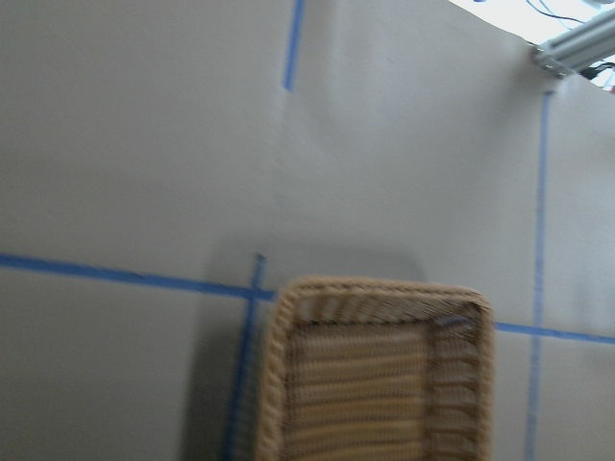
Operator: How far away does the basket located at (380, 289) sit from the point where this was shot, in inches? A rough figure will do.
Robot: It's 15in away.
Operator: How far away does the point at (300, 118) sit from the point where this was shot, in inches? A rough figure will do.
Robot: It's 18in away.
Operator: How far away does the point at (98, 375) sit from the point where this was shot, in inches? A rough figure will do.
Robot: It's 13in away.
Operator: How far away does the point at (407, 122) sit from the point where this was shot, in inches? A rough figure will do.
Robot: It's 20in away.
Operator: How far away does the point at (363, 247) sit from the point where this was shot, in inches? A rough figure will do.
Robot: It's 18in away.
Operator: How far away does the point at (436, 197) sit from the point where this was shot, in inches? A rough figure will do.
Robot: It's 20in away.
